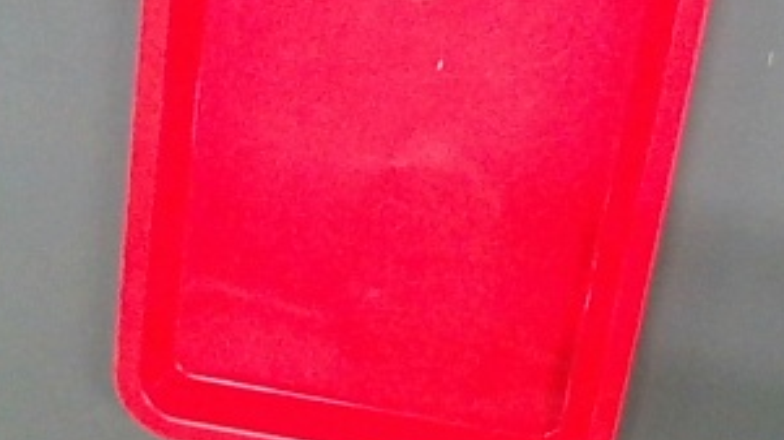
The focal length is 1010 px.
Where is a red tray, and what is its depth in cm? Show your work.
Pixel: (418, 48)
Endpoints: (137, 110), (668, 189)
Size in the image = √((668 − 137)² + (189 − 110)²) = 537 px
True size ≈ 26.8 cm
Depth = focal length × true size / size in the image = 1010 × 26.8 / 537 = 50.4 cm
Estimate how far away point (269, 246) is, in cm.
53.9
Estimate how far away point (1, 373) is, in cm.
57.0
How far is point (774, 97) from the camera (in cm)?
50.3
